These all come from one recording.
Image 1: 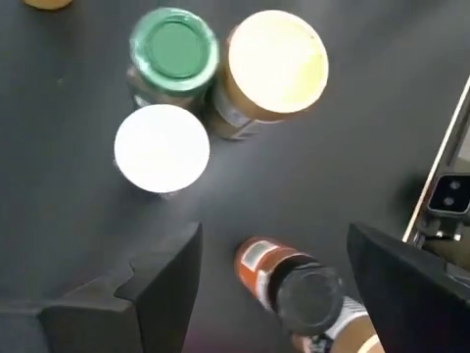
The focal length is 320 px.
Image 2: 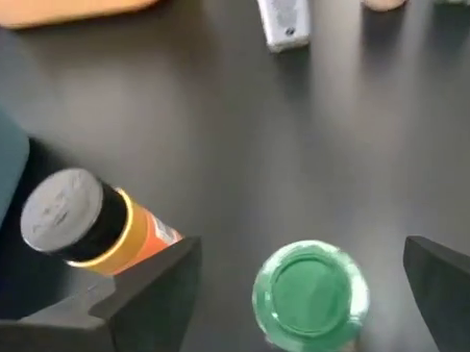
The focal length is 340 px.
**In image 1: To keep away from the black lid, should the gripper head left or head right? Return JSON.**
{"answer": "left"}

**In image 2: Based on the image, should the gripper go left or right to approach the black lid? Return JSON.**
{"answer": "left"}

